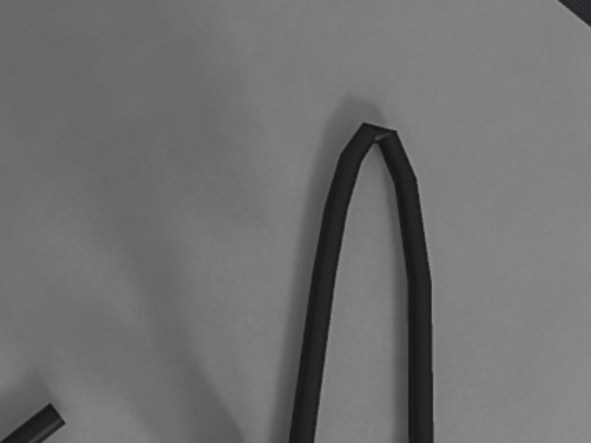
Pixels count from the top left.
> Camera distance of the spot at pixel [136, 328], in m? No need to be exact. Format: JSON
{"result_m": 0.16}
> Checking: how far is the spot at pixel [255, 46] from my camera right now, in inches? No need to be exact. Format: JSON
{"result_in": 7}
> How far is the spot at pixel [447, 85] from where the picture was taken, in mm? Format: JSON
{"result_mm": 203}
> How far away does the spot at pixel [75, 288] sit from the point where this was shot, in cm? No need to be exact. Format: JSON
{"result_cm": 16}
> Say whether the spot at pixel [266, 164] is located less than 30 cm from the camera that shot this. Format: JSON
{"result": true}
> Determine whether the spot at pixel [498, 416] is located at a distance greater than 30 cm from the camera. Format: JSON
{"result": false}
